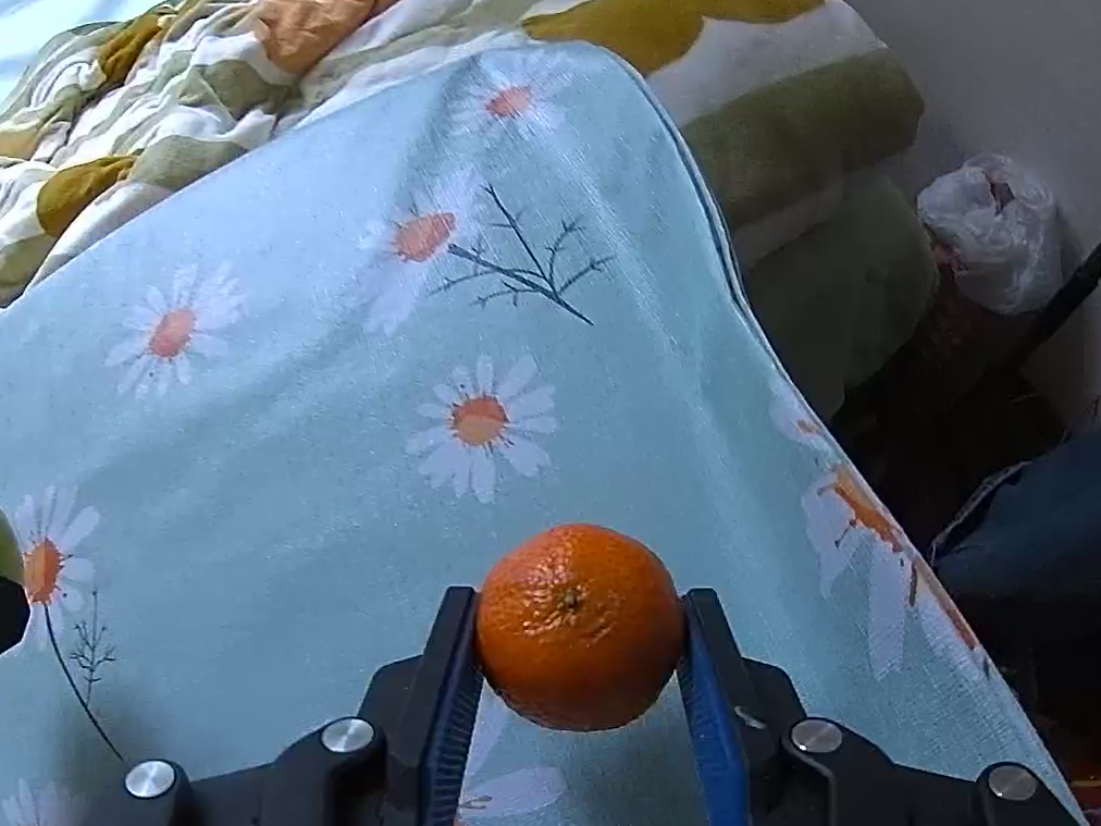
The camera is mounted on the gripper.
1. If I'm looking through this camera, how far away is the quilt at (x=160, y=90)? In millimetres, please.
668 millimetres
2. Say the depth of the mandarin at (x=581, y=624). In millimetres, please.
101 millimetres
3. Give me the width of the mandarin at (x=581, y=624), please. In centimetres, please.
3.4 centimetres
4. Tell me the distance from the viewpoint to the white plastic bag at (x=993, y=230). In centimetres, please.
50.5 centimetres
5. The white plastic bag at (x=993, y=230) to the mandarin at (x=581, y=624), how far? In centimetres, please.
60.1 centimetres
